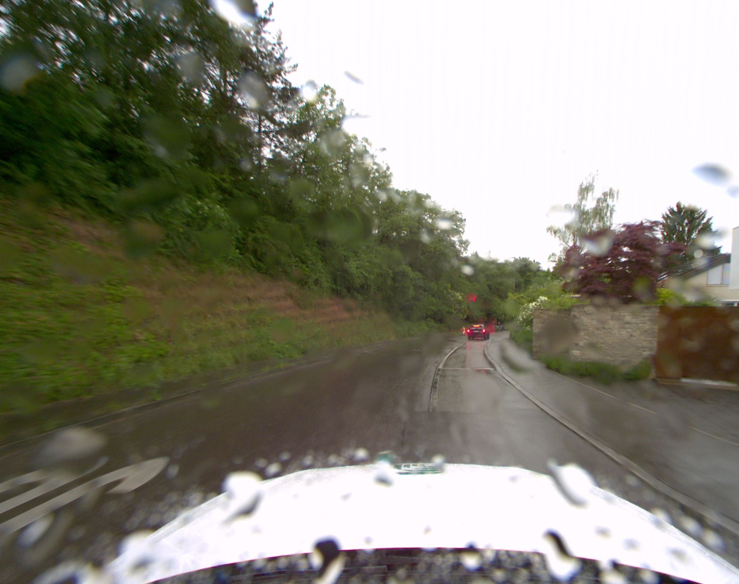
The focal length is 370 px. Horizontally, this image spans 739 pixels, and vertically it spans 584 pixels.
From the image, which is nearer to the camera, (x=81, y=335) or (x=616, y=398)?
(x=616, y=398)

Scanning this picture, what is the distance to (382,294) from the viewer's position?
33769mm

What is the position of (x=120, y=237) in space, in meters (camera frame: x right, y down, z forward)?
(-6.99, -1.47, 11.41)

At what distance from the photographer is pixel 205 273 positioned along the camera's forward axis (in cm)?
1384

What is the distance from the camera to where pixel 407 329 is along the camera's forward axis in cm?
3729

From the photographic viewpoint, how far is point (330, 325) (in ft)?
74.5

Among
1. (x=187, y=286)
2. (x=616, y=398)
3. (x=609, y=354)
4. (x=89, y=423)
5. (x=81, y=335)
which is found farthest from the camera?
(x=187, y=286)

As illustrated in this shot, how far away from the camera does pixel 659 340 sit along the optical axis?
30.6 ft

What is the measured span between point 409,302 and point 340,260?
1603 centimetres

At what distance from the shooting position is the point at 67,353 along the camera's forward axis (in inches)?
303

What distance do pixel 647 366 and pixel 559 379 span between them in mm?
2781

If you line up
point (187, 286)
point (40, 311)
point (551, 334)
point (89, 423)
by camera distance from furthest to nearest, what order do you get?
point (551, 334)
point (187, 286)
point (40, 311)
point (89, 423)

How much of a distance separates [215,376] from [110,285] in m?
3.28

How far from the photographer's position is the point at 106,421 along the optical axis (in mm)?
5990

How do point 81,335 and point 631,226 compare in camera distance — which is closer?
point 81,335

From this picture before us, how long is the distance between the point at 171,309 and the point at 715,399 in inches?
546

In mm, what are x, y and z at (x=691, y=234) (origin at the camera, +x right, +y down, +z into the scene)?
(39648, -7008, 42012)

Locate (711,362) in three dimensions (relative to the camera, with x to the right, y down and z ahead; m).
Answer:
(9.08, 1.83, 8.72)

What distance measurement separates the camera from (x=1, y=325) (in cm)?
677

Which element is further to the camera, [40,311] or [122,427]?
[40,311]

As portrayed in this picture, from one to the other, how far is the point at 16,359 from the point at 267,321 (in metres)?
9.80

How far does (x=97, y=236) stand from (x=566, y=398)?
1200cm

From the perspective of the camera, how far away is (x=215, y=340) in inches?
485
